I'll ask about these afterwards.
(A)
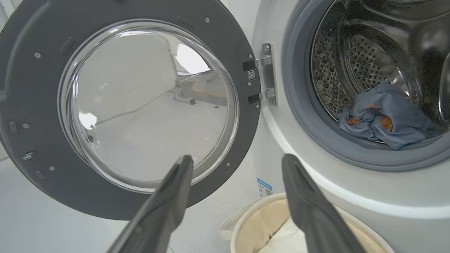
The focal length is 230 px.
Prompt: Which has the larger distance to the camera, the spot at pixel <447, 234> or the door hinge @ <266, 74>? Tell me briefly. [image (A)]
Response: Farther: the door hinge @ <266, 74>

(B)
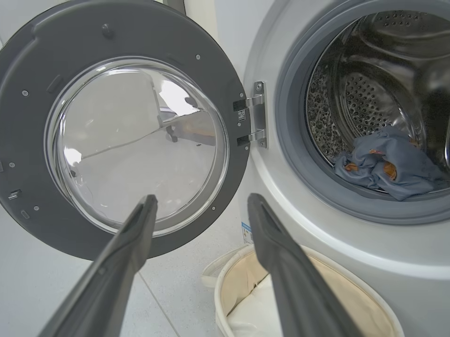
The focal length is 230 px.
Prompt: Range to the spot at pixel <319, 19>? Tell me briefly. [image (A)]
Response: I'd say 44.0 centimetres.

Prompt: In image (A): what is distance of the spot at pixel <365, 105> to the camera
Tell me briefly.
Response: Around 44.1 centimetres.

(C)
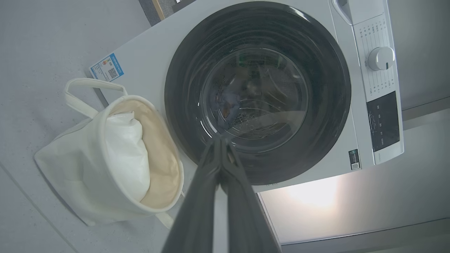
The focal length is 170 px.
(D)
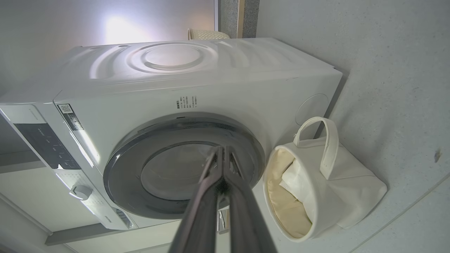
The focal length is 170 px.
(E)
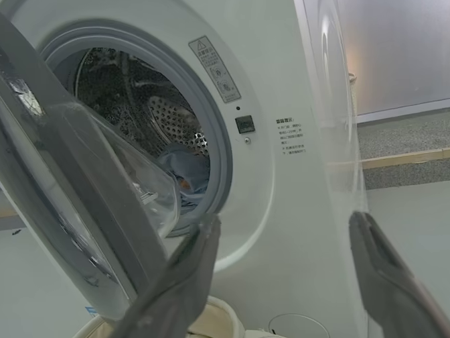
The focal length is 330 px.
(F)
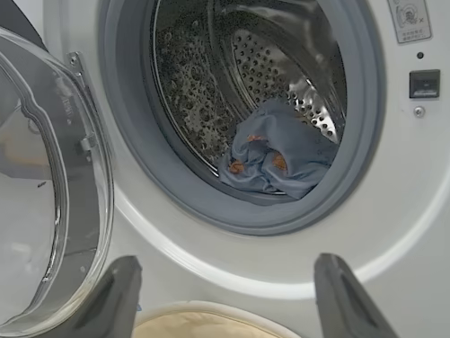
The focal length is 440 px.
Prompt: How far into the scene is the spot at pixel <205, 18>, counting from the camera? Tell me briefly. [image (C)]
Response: Its depth is about 44.0 centimetres.

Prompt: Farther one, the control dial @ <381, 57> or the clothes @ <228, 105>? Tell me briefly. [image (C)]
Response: The clothes is farther.

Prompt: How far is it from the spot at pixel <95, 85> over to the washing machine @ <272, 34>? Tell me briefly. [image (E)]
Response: About 48.2 centimetres, straight-line.

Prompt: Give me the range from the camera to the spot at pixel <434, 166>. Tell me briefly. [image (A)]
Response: Close to 31.9 centimetres.

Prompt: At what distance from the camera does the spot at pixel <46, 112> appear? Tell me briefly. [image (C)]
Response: Somewhere near 44.3 centimetres.

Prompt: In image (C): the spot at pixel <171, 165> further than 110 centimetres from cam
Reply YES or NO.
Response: NO

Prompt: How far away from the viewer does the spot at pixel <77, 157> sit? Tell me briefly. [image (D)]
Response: 37.7 centimetres, roughly.

